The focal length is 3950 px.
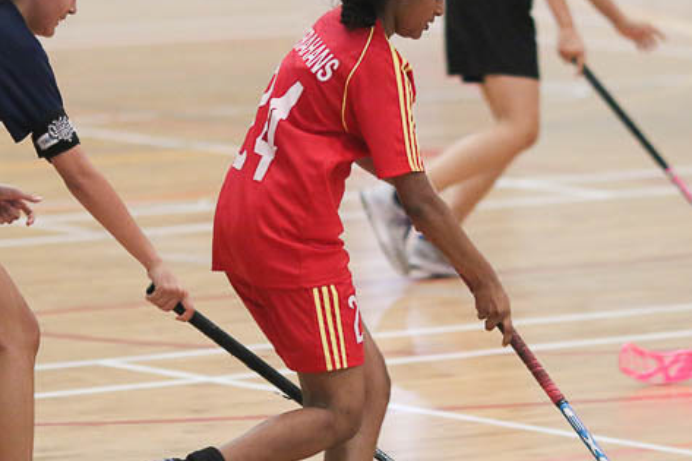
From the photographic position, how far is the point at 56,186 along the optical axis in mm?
20338

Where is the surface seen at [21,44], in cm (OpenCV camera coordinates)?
(-71, -41, 862)

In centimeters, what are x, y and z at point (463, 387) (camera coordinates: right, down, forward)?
(37, 50, 1257)

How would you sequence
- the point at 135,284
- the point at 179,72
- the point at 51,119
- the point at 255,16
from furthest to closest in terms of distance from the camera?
1. the point at 255,16
2. the point at 179,72
3. the point at 135,284
4. the point at 51,119

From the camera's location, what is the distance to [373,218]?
1572 cm

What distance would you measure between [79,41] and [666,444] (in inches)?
950

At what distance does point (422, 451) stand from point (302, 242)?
2.58 meters

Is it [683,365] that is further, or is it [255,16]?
[255,16]

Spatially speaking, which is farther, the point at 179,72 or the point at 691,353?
the point at 179,72

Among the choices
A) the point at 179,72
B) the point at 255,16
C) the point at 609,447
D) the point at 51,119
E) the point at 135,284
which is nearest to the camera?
the point at 51,119

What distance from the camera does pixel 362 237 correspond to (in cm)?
1780

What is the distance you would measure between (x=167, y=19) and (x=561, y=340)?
24.6m

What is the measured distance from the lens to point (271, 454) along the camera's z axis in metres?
8.56

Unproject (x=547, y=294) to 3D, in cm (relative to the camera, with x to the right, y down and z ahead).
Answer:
(78, 25, 1519)

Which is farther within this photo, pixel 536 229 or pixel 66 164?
pixel 536 229

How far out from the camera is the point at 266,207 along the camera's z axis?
8.57m

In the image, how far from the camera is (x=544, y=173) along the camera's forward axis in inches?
815

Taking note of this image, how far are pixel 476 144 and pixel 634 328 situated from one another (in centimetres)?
177

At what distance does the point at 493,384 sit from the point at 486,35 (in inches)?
126

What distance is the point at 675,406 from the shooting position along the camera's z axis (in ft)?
39.4

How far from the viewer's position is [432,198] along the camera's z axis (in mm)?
8505

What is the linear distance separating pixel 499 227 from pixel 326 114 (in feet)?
30.7

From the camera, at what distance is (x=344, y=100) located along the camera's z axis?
8.47 metres
